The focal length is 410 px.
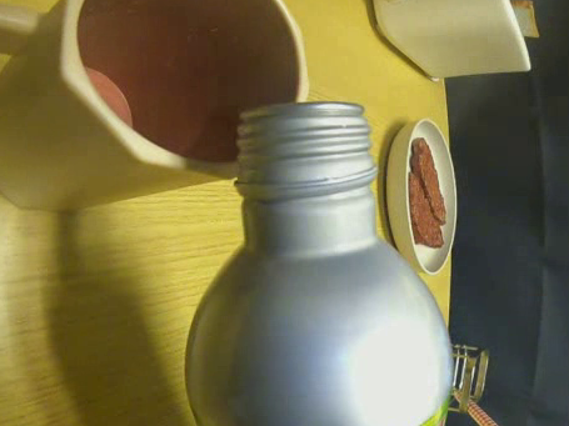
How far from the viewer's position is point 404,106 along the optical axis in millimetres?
509

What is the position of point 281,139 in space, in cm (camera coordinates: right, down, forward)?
(-0.1, -1.6, 7.7)

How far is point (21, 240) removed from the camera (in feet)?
0.562

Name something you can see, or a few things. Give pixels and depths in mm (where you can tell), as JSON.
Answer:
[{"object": "small dish", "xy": [420, 196], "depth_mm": 481}, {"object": "cup", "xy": [140, 75]}, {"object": "bottle", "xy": [318, 356], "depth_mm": 68}]

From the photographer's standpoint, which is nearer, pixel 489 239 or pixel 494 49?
pixel 494 49

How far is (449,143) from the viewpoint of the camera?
74.6 centimetres

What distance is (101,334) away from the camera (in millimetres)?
194

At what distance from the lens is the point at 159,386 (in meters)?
0.212

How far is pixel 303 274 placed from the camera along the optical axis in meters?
0.076

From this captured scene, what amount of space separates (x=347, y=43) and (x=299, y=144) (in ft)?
1.308

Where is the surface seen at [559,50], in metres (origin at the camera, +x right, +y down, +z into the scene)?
(0.510, -0.429, 0.632)

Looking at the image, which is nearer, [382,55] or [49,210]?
[49,210]

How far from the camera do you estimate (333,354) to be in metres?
0.068

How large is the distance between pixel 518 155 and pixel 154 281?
691mm

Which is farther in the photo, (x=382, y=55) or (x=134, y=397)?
(x=382, y=55)

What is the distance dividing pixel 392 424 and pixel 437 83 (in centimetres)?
67.9

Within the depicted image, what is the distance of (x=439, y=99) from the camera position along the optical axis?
629mm
